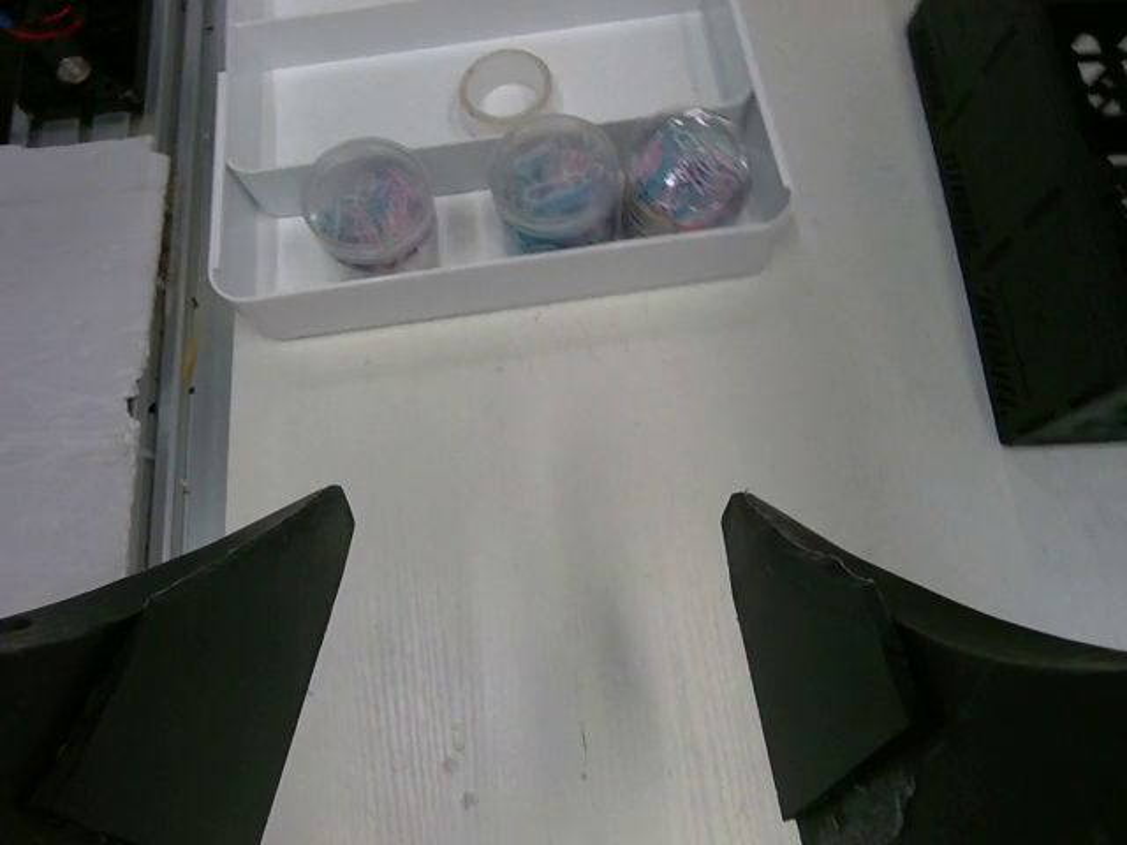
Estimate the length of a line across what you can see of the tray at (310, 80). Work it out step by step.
Actual size ≈ 26.5 cm
Edge pixels: (216, 184), (769, 125)
Size in pixels = sqrt((769 - 216)^2 + (184 - 125)^2) = 556 px
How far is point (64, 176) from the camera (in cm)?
38.5
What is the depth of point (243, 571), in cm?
10.2
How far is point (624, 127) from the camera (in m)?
0.331
